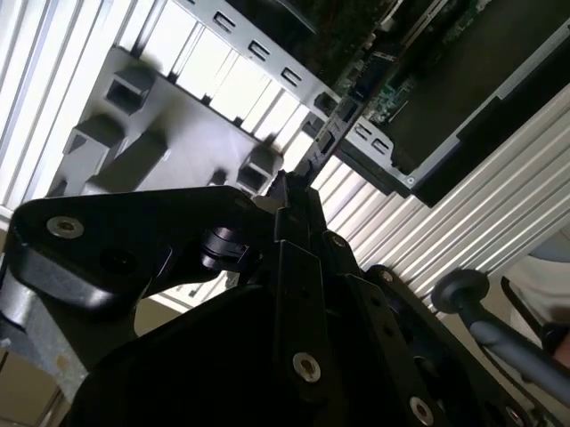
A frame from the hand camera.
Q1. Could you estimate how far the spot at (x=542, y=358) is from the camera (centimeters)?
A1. about 41.9 cm

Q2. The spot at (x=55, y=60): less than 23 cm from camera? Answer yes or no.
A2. no

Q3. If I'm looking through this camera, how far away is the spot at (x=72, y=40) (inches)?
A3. about 13.2 in

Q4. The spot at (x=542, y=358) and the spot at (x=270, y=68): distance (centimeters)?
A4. about 46.6 cm

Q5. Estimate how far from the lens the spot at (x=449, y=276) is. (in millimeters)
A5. about 488 mm

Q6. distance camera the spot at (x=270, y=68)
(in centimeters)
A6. about 19.3 cm

